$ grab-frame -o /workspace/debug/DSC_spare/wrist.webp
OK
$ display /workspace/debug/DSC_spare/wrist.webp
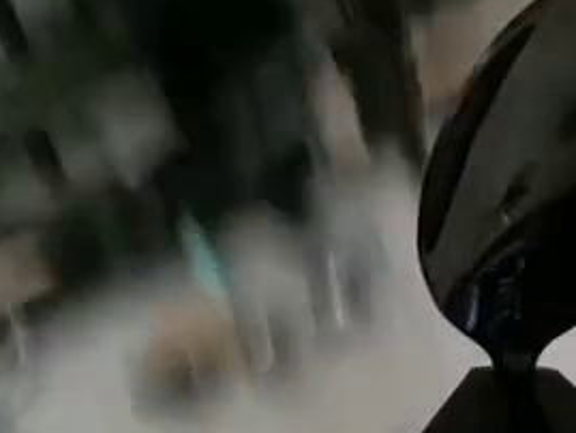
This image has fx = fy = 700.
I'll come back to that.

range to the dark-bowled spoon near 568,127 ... 9.5 centimeters
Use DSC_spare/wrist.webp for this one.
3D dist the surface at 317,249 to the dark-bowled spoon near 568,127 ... 47.4 centimeters
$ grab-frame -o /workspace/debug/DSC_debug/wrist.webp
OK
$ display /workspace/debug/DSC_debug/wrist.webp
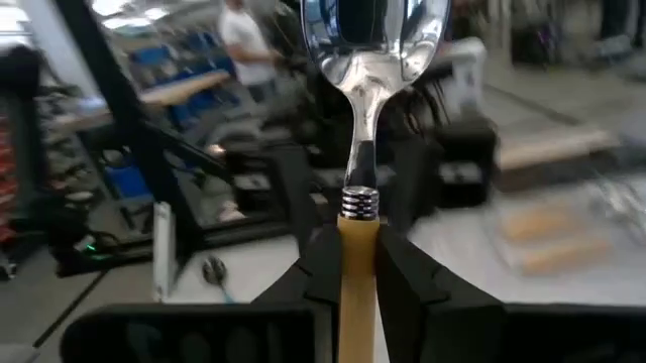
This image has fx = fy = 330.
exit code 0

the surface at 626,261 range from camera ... 35.5 centimeters
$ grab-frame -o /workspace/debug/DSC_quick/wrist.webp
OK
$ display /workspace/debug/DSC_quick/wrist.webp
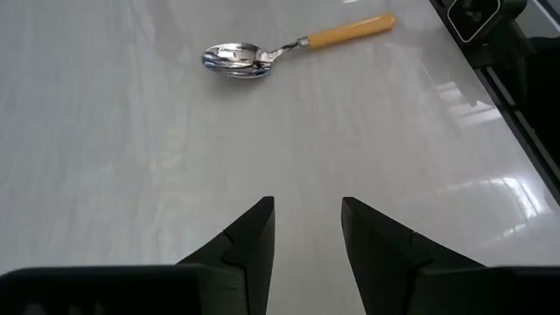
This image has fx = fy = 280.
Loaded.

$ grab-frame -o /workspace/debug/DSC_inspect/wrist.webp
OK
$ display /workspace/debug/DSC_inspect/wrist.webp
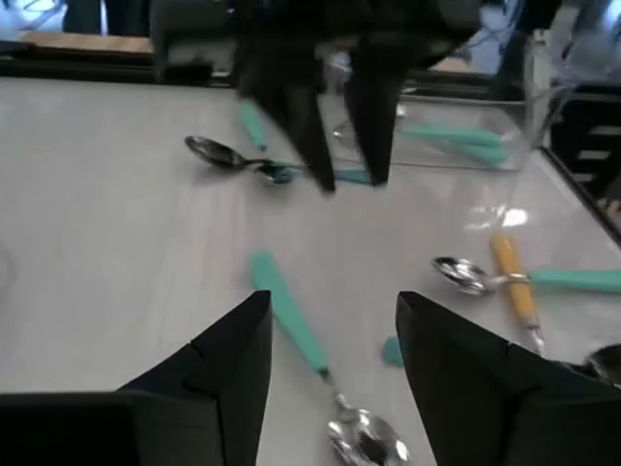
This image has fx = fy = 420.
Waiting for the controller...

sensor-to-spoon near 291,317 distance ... 29.9 centimeters
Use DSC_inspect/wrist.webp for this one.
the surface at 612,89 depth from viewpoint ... 62.5 centimeters
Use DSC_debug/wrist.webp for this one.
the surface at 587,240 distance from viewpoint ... 39.1 centimeters
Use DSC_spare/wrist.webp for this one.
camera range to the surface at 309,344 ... 48.2 centimeters
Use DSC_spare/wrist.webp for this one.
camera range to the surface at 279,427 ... 43.3 centimeters
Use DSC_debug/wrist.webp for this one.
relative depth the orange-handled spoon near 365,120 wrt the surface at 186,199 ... -39.8 centimeters
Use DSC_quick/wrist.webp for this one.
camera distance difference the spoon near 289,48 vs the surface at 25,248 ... 6.8 centimeters
